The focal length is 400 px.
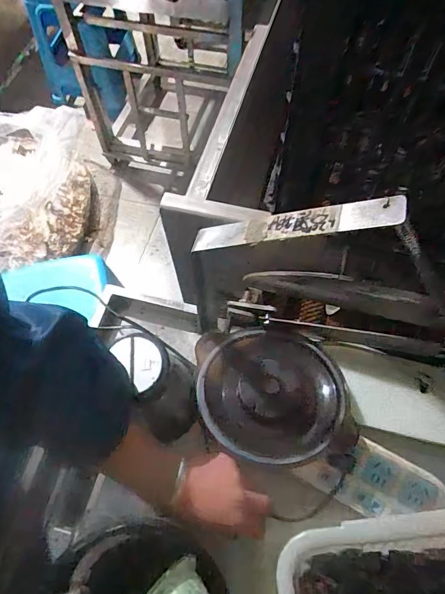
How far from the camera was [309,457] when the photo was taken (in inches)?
16.47

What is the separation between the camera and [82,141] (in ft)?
5.100

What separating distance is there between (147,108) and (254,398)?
4.501 feet

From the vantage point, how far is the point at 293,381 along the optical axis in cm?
47.3

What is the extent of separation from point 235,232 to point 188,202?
31.3cm

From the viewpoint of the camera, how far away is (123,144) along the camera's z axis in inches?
64.28

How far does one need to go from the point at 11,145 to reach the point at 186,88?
2.764ft

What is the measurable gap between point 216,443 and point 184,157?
54.65 inches

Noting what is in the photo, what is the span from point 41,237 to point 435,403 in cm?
128.4

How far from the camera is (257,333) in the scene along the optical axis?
52.8 centimetres

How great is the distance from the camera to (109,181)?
1643mm

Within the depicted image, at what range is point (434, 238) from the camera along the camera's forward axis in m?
0.494

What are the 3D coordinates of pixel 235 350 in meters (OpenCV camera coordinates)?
(0.017, 0.069, 0.507)

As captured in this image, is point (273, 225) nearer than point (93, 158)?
Yes

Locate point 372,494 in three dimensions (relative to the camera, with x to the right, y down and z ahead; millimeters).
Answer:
(167, 220, 442)

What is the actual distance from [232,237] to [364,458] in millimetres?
293

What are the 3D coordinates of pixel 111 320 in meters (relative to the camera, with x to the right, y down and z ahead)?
(-0.149, 0.031, 0.532)

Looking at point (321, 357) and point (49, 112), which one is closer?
point (321, 357)

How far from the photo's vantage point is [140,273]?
1.486 meters

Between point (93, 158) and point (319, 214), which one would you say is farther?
point (93, 158)

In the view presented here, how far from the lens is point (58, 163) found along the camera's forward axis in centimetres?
159.9

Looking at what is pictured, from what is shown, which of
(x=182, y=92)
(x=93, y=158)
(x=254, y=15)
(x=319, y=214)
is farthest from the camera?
(x=182, y=92)

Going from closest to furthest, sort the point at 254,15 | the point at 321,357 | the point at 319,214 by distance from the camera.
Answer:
the point at 319,214 → the point at 321,357 → the point at 254,15
